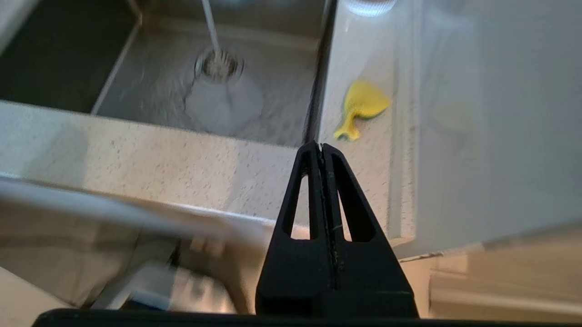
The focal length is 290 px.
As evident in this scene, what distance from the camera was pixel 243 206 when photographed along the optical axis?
1.219 feet

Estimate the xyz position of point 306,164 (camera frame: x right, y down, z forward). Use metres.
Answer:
(0.006, 0.001, 0.123)

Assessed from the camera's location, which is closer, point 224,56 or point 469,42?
point 469,42

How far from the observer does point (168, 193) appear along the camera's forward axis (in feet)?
1.244

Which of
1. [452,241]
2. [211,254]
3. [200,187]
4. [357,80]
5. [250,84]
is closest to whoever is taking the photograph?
[452,241]

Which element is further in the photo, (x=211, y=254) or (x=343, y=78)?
(x=211, y=254)

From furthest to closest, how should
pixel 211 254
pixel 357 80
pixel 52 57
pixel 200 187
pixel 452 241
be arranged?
pixel 211 254, pixel 52 57, pixel 357 80, pixel 200 187, pixel 452 241

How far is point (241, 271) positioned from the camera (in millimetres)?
1037

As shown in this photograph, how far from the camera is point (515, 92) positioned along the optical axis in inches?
7.99

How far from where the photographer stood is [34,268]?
1.022m

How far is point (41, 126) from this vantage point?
16.28 inches

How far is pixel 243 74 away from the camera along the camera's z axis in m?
0.710

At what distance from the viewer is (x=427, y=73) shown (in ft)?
1.157

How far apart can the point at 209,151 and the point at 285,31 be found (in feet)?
1.493

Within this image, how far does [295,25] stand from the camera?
2.298 ft

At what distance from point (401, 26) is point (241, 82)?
0.383 meters

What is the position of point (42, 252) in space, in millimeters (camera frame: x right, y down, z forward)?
(-899, 323, 1036)

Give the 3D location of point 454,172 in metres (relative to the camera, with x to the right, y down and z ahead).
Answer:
(0.147, 0.009, 0.265)

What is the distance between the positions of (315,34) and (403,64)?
1.158 ft

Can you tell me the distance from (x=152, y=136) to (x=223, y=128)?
0.250m

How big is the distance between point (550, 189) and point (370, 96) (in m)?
0.275

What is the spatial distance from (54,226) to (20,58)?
32.39 inches
